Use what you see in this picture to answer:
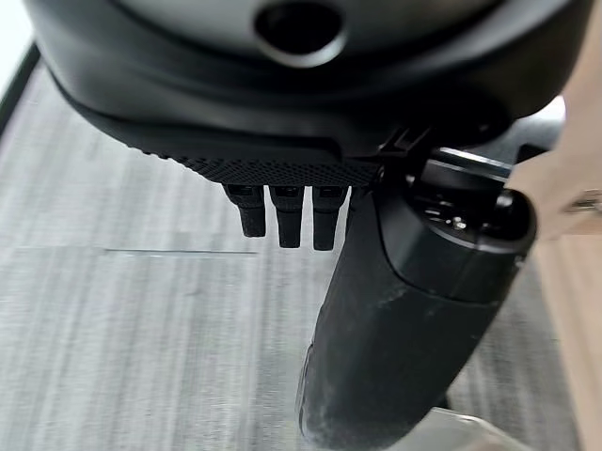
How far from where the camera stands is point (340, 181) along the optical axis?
0.080 metres

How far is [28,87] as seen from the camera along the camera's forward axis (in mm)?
733

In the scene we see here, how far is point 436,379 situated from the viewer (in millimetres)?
66

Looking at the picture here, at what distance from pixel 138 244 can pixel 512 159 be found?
2.072ft

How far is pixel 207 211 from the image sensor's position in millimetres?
590

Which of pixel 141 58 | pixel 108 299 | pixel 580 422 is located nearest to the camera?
pixel 141 58

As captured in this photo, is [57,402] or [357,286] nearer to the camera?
[357,286]

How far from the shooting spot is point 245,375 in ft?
1.527

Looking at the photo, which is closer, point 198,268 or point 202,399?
point 202,399

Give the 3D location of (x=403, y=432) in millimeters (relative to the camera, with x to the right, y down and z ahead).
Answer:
(25, 54, 79)

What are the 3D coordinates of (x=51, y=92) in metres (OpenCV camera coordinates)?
(-0.677, -0.371, 0.725)

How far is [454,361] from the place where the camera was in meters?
0.063

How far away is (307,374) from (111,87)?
0.086m

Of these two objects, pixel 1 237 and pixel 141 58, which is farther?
pixel 1 237

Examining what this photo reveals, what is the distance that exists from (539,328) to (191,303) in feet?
1.978

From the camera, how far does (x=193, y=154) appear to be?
65 mm

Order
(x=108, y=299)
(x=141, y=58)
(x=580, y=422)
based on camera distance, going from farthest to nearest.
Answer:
(x=108, y=299), (x=580, y=422), (x=141, y=58)

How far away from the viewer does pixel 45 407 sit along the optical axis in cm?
44.7

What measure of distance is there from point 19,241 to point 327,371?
0.759 meters

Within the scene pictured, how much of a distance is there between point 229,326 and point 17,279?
0.415 meters

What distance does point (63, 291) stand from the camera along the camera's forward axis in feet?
1.701

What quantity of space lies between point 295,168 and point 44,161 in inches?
33.05

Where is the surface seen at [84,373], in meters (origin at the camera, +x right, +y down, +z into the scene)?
(-0.378, 0.225, 0.467)
